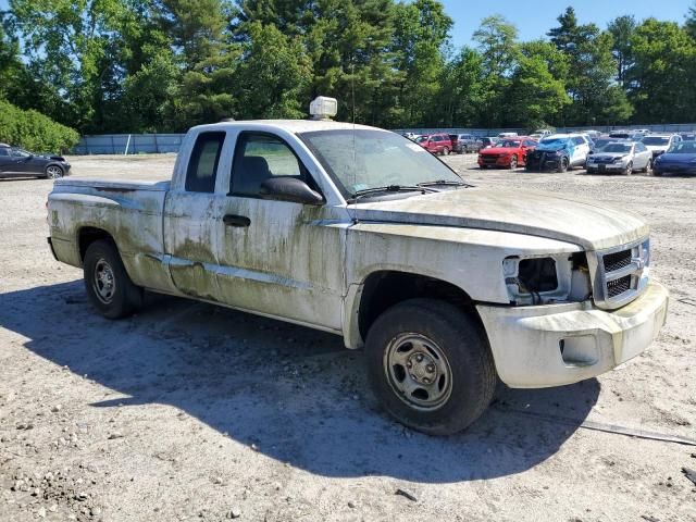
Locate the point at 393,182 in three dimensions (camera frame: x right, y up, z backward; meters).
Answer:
(0.33, 0.58, -4.43)

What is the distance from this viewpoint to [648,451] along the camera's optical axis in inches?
138

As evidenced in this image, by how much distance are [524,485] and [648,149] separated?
28.1 meters

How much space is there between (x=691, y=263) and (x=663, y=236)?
2.44 meters

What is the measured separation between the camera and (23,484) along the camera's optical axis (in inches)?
128

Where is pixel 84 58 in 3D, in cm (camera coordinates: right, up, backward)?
(-2437, 1874, -5553)

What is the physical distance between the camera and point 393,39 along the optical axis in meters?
74.0

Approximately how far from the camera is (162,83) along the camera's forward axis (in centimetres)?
5403

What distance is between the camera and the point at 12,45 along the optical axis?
5403 centimetres

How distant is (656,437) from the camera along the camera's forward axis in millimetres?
3641

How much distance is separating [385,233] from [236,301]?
1.60 metres

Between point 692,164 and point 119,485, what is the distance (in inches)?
990

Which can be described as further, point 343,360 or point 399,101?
point 399,101

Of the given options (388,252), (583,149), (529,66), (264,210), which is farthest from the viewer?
(529,66)

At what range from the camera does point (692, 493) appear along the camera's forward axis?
10.2 ft

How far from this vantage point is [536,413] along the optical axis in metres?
3.97

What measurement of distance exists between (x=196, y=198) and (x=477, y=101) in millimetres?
70695

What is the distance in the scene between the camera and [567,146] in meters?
27.8

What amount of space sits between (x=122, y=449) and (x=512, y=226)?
2644 mm

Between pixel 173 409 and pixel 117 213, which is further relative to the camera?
pixel 117 213

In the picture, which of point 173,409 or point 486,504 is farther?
point 173,409

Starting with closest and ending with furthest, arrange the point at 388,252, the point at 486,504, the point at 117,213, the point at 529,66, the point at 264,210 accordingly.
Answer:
the point at 486,504 < the point at 388,252 < the point at 264,210 < the point at 117,213 < the point at 529,66

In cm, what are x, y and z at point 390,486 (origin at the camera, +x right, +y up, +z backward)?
(23, -120, -320)
